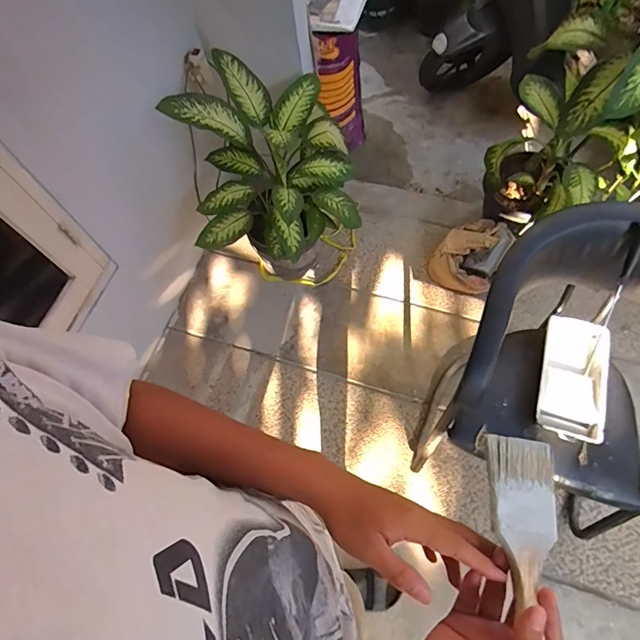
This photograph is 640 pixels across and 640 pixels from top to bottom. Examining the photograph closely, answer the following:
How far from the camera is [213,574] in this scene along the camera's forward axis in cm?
25.0

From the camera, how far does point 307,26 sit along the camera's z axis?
5.304 ft

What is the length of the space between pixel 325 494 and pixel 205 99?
1.276 metres

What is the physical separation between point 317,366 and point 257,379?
24.9 cm

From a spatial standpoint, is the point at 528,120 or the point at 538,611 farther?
the point at 528,120

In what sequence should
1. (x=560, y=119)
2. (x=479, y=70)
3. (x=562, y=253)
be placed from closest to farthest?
(x=562, y=253) < (x=560, y=119) < (x=479, y=70)

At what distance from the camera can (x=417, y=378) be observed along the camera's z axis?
1.659 m

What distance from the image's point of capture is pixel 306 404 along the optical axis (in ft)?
5.418

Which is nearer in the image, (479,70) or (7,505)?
(7,505)

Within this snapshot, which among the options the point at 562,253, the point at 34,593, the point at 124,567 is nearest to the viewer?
the point at 34,593

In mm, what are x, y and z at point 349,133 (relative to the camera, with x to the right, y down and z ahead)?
(148, -931, 2109)

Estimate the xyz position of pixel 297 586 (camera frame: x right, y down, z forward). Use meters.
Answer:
(-0.019, 0.229, 0.363)

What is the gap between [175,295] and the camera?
1.828 metres

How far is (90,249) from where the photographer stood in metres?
1.311

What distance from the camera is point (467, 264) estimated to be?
171.1 cm

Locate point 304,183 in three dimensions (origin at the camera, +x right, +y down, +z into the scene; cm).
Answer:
(-5.6, -48.2, 149.1)

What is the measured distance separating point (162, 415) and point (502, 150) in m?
1.594

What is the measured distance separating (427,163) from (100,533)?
2.287 m

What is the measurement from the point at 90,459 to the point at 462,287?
171.0 centimetres

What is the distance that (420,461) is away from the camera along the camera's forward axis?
1.362m

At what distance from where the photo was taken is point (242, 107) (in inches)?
56.04

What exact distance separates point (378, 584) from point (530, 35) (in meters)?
2.221

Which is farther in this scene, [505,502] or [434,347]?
[434,347]
